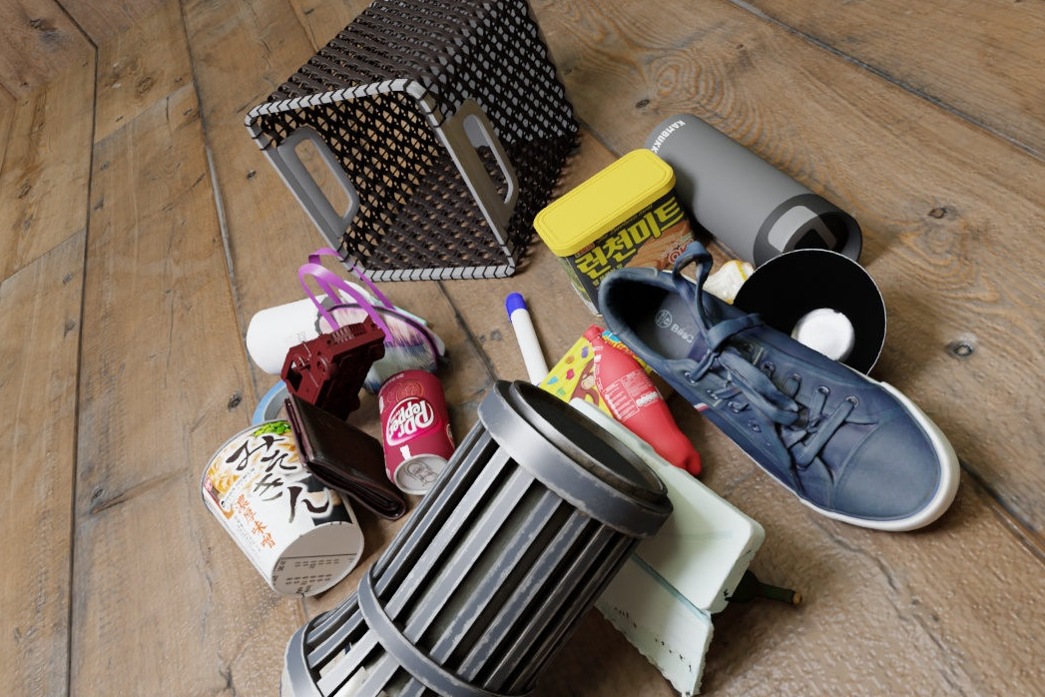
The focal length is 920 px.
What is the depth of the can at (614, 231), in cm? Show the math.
Edges: (551, 252), (674, 171)
True size ~ 14.0 cm
Size in the image = sqrt((674 - 551)**2 + (252 - 171)**2) = 147 px
Distance from the camera = focal length * true size / size in the image = 920 * 14.0 / 147 = 87.6 cm
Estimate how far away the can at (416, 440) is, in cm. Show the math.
Edges: (405, 370), (422, 495)
True size ~ 11.7 cm
Size in the image = sqrt((422 - 405)**2 + (495 - 370)**2) = 126 px
Distance from the camera = focal length * true size / size in the image = 920 * 11.7 / 126 = 85.4 cm
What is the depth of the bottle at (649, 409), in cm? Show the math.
Edges: (594, 326), (690, 474)
True size ~ 13.9 cm
Size in the image = sqrt((690 - 594)**2 + (474 - 326)**2) = 176 px
Distance from the camera = focal length * true size / size in the image = 920 * 13.9 / 176 = 72.7 cm
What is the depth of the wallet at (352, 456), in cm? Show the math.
Edges: (291, 394), (403, 515)
True size ~ 14.9 cm
Size in the image = sqrt((403 - 291)**2 + (515 - 394)**2) = 165 px
Distance from the camera = focal length * true size / size in the image = 920 * 14.9 / 165 = 83.1 cm
